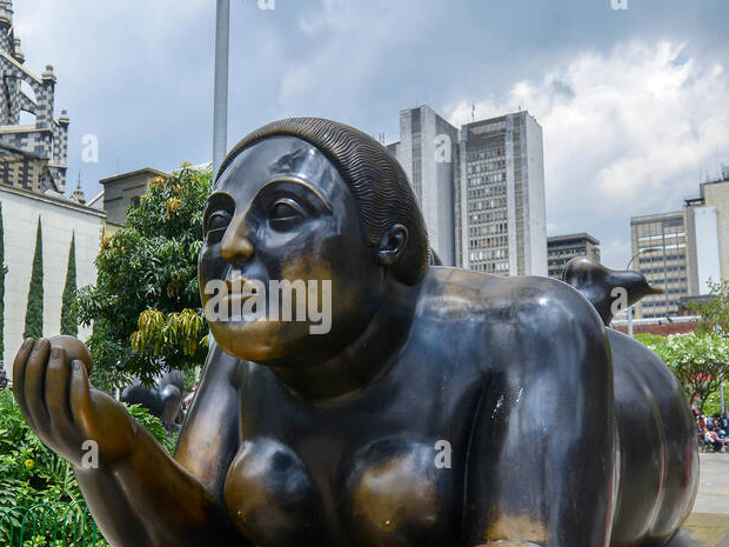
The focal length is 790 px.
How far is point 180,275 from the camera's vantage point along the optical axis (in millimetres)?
13663

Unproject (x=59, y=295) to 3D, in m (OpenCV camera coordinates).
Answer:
(-16.12, 1.14, 40.28)

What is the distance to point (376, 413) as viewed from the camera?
164 cm

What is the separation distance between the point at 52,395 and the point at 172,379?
33.5 feet

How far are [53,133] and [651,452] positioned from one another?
185ft

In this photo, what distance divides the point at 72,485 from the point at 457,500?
22.7 feet

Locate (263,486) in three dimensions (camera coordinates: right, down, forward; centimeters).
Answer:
(-21, 45, 163)

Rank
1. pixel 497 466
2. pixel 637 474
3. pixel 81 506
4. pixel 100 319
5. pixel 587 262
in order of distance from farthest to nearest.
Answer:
pixel 100 319
pixel 81 506
pixel 587 262
pixel 637 474
pixel 497 466

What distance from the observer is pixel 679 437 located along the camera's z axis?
247 cm

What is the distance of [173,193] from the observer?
15.0 metres

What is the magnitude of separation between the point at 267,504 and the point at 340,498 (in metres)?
0.16

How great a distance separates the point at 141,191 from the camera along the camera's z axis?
2008 inches

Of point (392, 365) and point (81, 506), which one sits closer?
point (392, 365)

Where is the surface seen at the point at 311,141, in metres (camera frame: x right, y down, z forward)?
(-0.11, -0.26, 1.64)

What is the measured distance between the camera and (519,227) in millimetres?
43162

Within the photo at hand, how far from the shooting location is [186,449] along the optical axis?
76.5 inches

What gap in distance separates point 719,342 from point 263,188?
39542 millimetres

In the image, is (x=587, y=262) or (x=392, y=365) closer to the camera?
(x=392, y=365)

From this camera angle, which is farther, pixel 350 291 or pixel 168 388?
pixel 168 388

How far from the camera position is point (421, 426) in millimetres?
1597

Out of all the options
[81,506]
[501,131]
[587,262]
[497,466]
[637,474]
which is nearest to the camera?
[497,466]

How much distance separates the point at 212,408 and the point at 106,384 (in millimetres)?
14829

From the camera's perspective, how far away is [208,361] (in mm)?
2137
